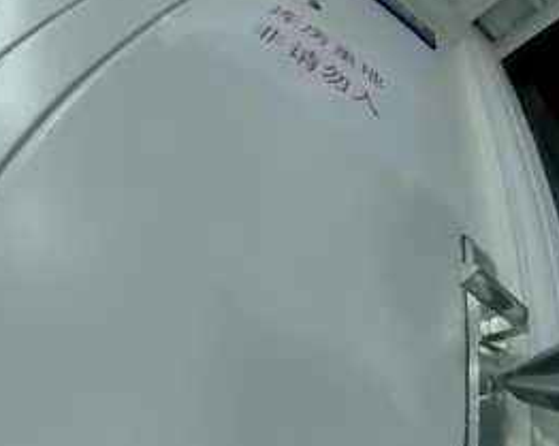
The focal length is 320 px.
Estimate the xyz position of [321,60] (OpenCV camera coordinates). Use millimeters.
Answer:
(48, -217, 429)

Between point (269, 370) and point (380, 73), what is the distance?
48.6 cm

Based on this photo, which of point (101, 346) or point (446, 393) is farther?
point (446, 393)

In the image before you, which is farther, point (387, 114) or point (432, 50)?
point (432, 50)

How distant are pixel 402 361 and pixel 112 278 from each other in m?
0.234

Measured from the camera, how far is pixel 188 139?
0.887 feet

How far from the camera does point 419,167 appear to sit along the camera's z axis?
0.417m

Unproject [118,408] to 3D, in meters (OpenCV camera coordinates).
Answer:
(-0.094, 0.095, 0.153)

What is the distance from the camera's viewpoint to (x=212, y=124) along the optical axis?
0.948ft

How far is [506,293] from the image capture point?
25.7 cm

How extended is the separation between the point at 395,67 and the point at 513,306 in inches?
18.29

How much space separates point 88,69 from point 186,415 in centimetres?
28.1

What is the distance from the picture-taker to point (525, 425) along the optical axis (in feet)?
0.798

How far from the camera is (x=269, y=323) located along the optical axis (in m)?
0.217

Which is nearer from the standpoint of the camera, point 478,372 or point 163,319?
point 163,319

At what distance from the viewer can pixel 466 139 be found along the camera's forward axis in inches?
22.29

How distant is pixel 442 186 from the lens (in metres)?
0.426

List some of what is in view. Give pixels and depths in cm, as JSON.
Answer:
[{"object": "paper notice", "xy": [329, 54], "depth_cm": 45.2}]
